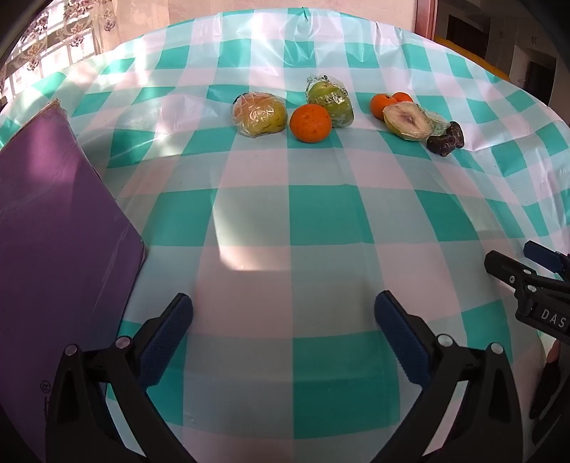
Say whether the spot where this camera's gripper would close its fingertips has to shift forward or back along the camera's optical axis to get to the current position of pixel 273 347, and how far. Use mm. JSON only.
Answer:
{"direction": "back", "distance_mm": 30}

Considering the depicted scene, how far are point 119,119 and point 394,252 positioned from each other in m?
0.33

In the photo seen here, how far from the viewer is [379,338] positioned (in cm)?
10.1

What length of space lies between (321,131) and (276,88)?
0.17m

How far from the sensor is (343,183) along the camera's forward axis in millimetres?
173

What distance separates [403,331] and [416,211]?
117 millimetres

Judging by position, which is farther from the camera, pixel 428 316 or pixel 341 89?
pixel 341 89

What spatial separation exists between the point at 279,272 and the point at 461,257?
0.14 m

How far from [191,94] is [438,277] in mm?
332

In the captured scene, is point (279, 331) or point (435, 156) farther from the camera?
point (435, 156)

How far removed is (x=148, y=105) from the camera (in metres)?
0.21

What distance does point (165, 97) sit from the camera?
0.21 meters

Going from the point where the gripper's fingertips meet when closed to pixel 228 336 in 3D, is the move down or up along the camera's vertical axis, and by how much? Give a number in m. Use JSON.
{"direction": "down", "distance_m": 0.019}

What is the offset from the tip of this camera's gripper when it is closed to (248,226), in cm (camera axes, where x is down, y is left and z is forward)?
(-4.0, 2.4, 1.6)

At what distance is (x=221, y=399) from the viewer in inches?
3.25

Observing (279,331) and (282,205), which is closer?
(279,331)

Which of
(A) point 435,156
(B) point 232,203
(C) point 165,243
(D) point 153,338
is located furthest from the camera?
(A) point 435,156

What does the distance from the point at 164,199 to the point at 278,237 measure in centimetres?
10.6

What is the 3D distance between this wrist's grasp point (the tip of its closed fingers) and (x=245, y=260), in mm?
30

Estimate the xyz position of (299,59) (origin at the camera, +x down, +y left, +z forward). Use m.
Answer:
(-0.298, -0.025, 0.289)

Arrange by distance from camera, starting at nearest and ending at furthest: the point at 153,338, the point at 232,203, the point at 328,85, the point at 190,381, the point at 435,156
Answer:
1. the point at 153,338
2. the point at 190,381
3. the point at 232,203
4. the point at 328,85
5. the point at 435,156

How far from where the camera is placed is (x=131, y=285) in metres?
0.11

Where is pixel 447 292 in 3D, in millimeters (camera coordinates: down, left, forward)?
(39, -110, 114)

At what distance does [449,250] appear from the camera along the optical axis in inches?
5.24

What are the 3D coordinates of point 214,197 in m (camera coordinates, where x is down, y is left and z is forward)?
(-0.029, 0.054, 0.164)

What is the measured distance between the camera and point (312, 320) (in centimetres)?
10.9

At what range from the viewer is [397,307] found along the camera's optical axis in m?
0.09
